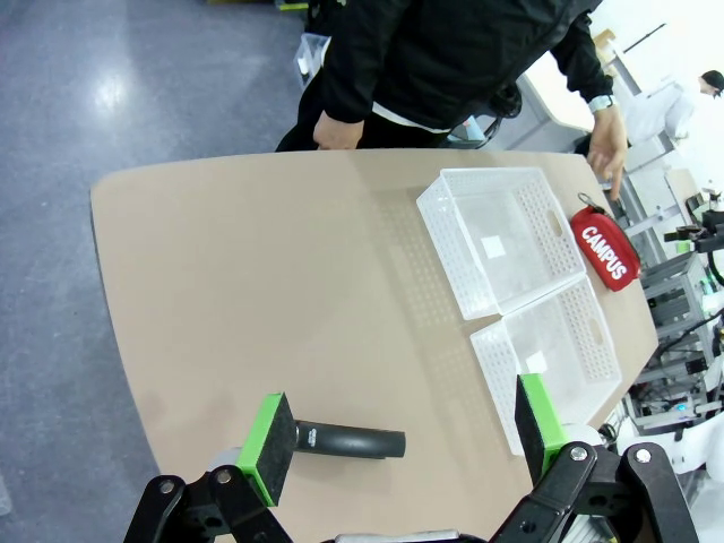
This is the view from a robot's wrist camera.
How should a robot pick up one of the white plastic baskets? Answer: Grip its rim gently and keep it level.
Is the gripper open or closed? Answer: The gripper is open, with its two fingers spread wide apart.
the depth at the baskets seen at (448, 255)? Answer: 57 centimeters
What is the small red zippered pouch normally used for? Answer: It is normally used for holding small items such as pens.
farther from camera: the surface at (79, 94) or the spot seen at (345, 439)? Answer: the surface at (79, 94)
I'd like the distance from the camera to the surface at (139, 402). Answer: 33 centimeters
